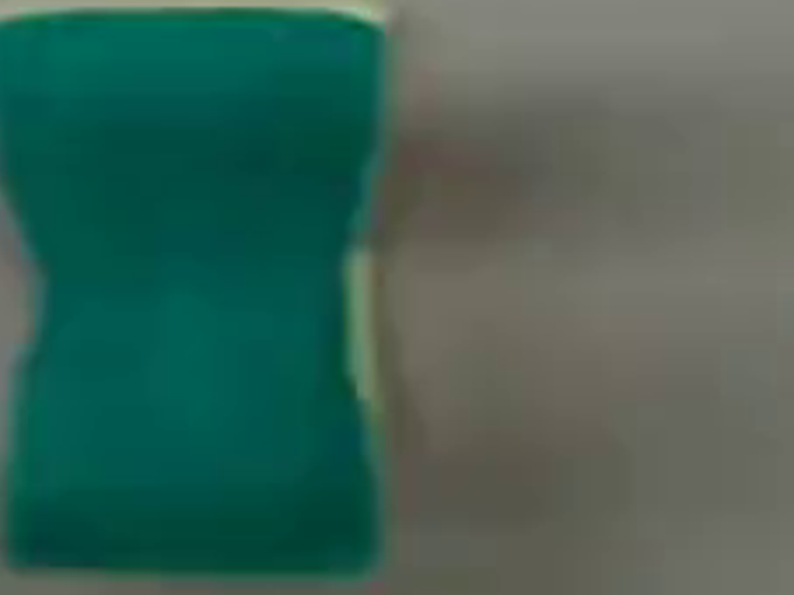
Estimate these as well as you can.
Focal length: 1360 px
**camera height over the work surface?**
Approximately 248 mm.

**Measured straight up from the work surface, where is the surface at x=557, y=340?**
Approximately 0 mm.

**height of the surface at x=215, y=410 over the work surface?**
Approximately 24 mm.

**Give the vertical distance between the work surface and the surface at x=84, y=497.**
Approximately 26 mm.

